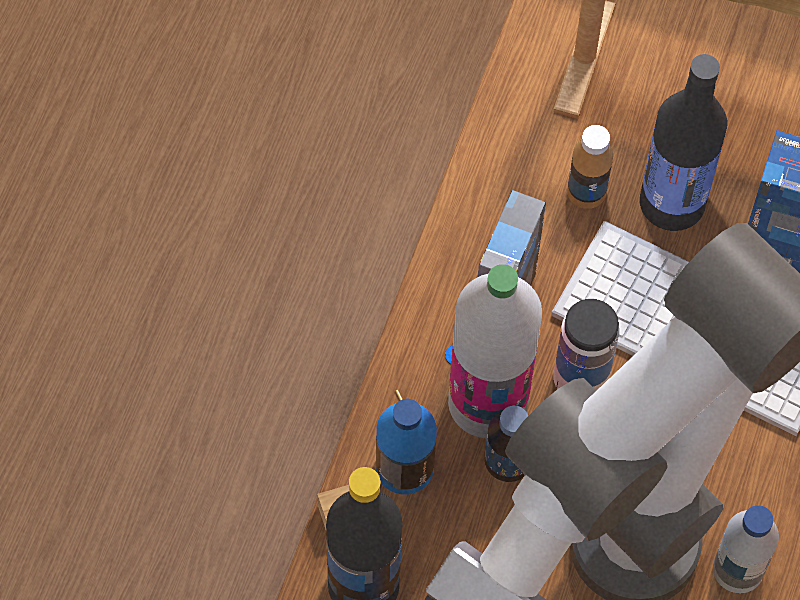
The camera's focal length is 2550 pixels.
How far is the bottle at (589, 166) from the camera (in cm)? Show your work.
Physical size ≈ 4.4 cm
Endpoints: (571, 163), (610, 170)
Apparent size = √((610 - 571)² + (170 - 163)²) = 40 px
Depth = focal length × physical size / apparent size = 2550 × 4.4 / 40 = 280.5 cm
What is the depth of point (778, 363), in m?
2.281
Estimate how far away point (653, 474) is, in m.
2.416
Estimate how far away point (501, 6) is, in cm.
392.7
